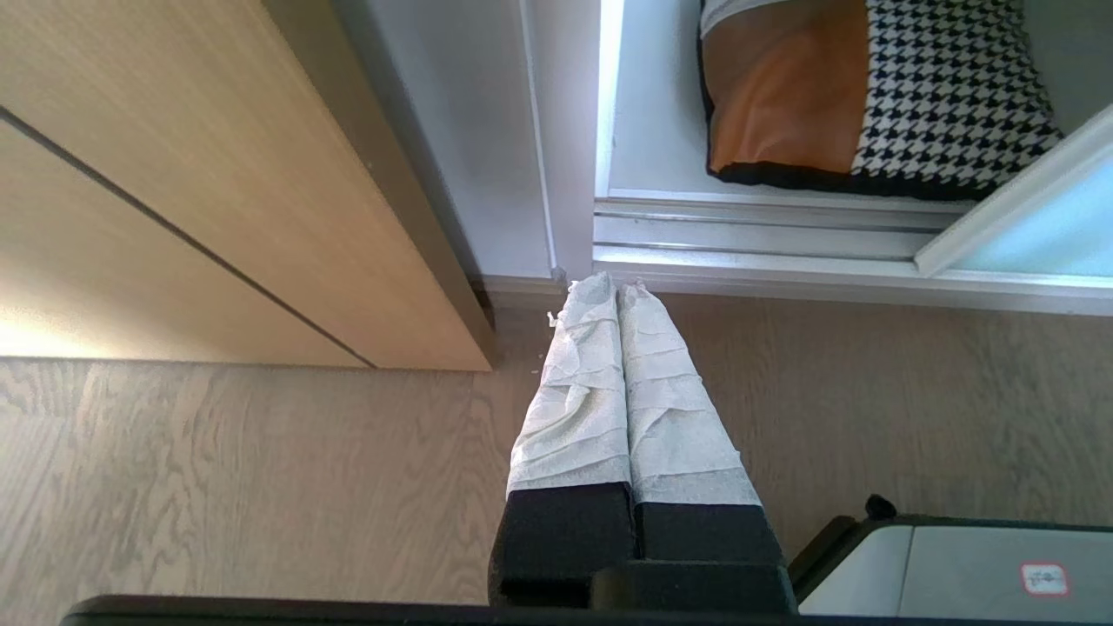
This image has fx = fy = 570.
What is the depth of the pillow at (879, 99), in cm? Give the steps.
Real size ~ 37.3 cm
Endpoints: (704, 99), (1048, 99)
Size in pixels = 1048 - 704 = 344 px
Depth = focal length * real size / size in pixels = 570 * 37.3 / 344 = 61.8 cm
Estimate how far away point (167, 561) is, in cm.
64.9
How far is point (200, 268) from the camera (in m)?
0.419
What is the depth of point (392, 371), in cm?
72.0
